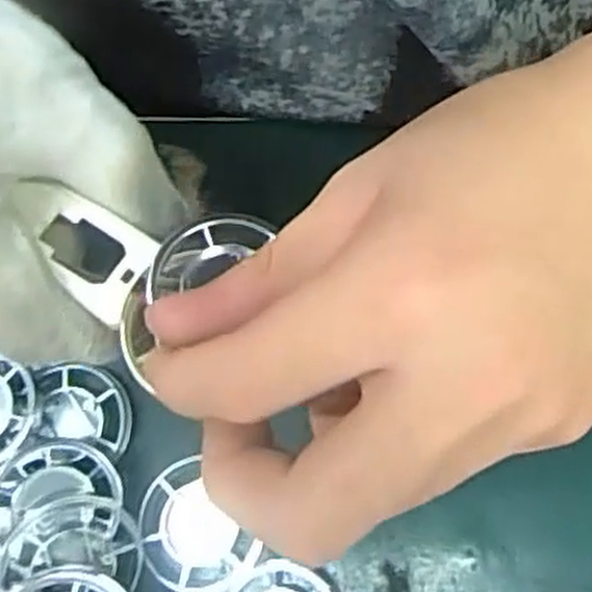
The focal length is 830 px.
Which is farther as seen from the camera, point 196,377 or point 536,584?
point 536,584

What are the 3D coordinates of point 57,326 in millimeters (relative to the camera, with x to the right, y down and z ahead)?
(-56, 6, 206)

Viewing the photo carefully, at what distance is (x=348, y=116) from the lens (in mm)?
297

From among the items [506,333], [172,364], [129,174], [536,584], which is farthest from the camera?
[536,584]

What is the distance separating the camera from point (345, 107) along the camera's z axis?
0.293 m

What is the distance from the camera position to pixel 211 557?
10.67 inches

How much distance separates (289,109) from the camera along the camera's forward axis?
0.301 m

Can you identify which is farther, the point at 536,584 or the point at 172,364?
the point at 536,584

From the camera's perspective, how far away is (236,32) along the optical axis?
267 mm

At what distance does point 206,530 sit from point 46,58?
0.150 metres

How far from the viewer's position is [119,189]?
0.217 metres

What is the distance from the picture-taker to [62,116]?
20.4cm

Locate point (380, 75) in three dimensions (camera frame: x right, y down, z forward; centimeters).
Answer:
(2.9, -7.6, 27.9)

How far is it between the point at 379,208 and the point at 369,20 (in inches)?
4.90

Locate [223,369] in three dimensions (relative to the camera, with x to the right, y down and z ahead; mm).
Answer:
(-15, 15, 178)

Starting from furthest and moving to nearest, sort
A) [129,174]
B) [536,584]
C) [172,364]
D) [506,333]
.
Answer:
[536,584] → [129,174] → [172,364] → [506,333]

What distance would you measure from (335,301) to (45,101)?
92 mm

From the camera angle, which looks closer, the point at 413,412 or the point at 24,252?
the point at 413,412

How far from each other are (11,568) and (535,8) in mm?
233

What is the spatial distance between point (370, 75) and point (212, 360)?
0.140m

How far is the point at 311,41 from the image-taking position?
0.878 feet

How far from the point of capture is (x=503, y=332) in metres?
0.162

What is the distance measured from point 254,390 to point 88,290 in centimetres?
6.3
